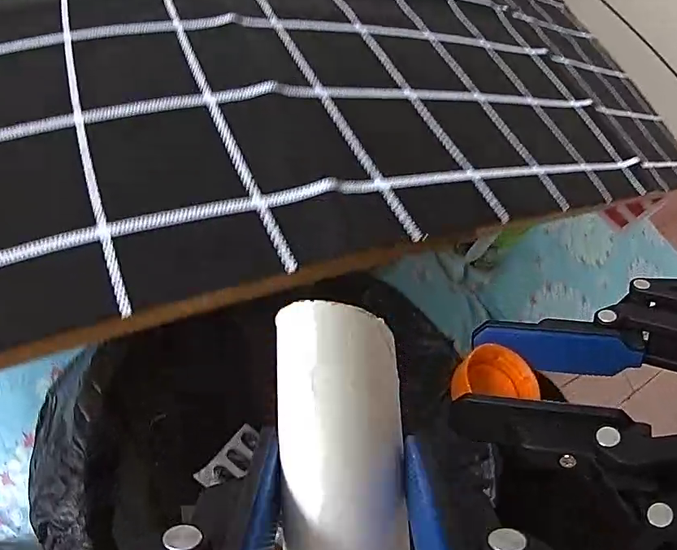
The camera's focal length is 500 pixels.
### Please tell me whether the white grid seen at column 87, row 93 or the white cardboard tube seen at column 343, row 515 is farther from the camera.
the white grid

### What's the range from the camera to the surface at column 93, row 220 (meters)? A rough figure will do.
0.13 meters

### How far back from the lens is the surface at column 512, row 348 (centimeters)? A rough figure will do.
16 centimeters

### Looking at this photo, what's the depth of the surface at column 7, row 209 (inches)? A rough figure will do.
5 inches

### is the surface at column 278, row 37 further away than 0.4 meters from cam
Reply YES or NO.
NO

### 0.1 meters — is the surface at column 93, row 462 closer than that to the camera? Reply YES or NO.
NO

